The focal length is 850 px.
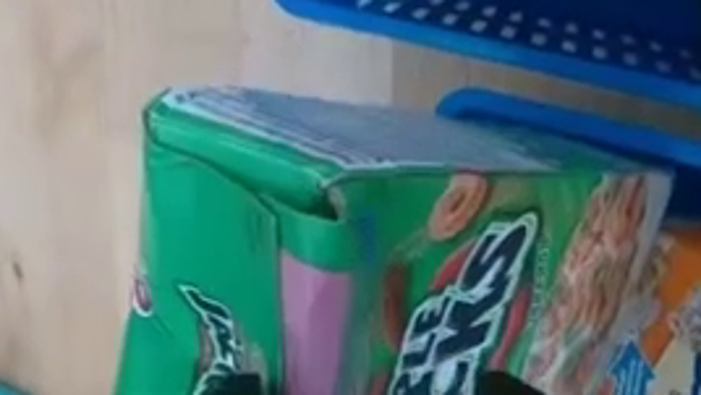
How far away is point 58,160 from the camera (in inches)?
10.98

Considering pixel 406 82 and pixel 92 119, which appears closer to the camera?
pixel 406 82

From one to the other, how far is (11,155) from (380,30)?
154 millimetres

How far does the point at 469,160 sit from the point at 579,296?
5.6cm

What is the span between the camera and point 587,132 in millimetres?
206

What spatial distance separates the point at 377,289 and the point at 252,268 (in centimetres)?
1.5

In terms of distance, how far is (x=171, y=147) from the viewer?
0.336 feet

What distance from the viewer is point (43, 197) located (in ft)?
0.929

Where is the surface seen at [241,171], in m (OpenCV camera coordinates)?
(-0.013, -0.003, 0.096)

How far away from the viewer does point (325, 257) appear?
0.090 meters

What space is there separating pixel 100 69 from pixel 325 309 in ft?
0.658

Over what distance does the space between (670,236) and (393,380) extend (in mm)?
109

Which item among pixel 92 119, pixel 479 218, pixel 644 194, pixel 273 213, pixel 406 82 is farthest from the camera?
pixel 92 119

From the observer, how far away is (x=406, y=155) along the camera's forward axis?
0.105 meters

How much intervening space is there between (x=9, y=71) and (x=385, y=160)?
0.215 m

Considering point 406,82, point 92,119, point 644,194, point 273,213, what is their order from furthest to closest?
1. point 92,119
2. point 406,82
3. point 644,194
4. point 273,213

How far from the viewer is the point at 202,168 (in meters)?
0.100

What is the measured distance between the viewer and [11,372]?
0.301m

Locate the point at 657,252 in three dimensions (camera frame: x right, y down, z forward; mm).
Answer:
(67, 12, 191)

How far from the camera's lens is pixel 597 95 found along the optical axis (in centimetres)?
24.0

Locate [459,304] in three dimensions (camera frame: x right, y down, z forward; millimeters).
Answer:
(14, 15, 115)

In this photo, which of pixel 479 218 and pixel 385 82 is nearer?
pixel 479 218

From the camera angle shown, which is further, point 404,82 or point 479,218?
point 404,82
